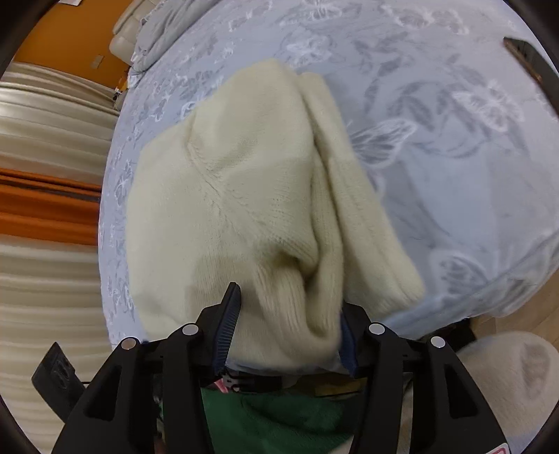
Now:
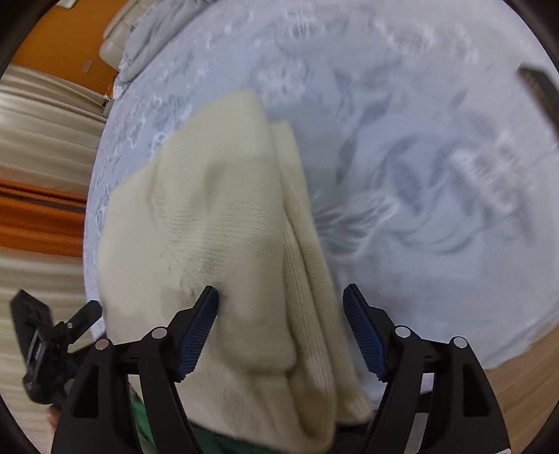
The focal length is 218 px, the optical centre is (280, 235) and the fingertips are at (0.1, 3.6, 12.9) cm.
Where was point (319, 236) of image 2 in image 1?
[356, 152]
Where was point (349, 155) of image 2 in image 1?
[373, 95]
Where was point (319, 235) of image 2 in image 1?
[355, 152]
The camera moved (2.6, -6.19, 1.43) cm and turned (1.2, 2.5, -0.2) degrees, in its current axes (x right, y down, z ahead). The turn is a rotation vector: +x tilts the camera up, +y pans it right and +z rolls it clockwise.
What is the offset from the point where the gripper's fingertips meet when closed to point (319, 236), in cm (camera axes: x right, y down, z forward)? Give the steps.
In image 1: (356, 152)
Lens distortion: too large to triangulate
Depth ≈ 14.0 cm
Right of the camera = (x - centre x) · depth / focal length = (319 - 280) · 14.0 / 218 = 2.5 cm
Down from the camera = (y - centre y) · depth / focal length = (236 - 235) · 14.0 / 218 = 0.1 cm
Offset = (right, down, depth) - fingertips = (2.5, 0.1, 14.0) - (0.1, 3.6, 12.9) = (2.4, -3.5, 1.1) cm
Between the fingers? no
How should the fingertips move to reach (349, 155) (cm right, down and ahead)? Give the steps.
In image 1: (373, 95)
Lens distortion: too large to triangulate
Depth ≈ 13.6 cm
Right of the camera ≈ 4.7 cm
Down from the camera ≈ -5.4 cm
Offset = (right, down, depth) - fingertips = (4.7, -5.4, 13.6) - (0.1, 3.6, 12.9) = (4.6, -9.0, 0.7) cm
Between the fingers? no
